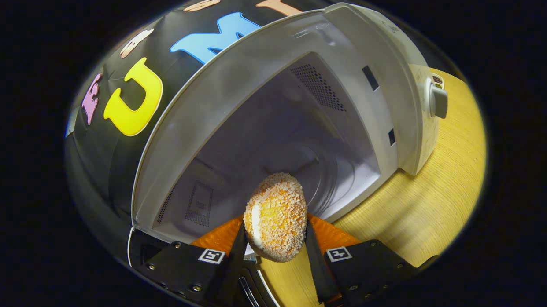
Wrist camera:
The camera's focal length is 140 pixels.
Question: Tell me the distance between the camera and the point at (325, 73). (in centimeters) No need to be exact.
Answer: 8

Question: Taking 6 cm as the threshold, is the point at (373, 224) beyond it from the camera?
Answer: Yep

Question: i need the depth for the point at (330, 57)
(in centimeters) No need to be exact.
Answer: 6

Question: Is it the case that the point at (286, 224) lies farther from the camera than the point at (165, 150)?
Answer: Yep

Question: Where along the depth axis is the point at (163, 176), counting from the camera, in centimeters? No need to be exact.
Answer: 7

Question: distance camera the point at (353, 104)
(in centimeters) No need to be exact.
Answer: 9

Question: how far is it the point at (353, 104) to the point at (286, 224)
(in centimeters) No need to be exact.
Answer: 12

